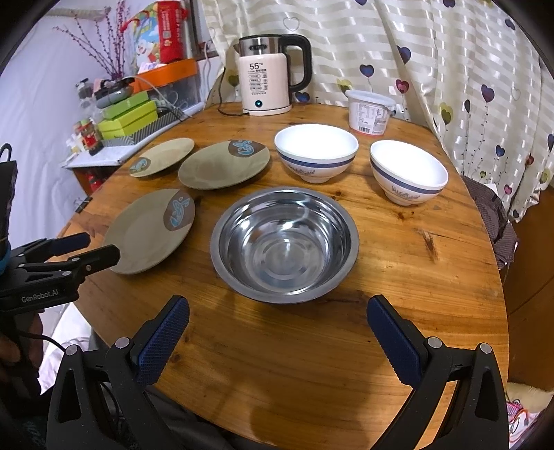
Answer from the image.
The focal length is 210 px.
[request] Checking: how far is the surface at (220,259) from my camera right now, in meters? Leave out the unit.
[reply] 0.168
[request] How far is the surface at (291,391) from me, looking through this camera, in meters? Leave out the unit.
[reply] 0.130
[request] As seen in the photo, which lies farther from the camera: the surface at (104,205) or the surface at (237,90)?
[reply] surface at (237,90)
[request] farther from camera: the surface at (261,80) than the surface at (224,347)?
[reply] Yes
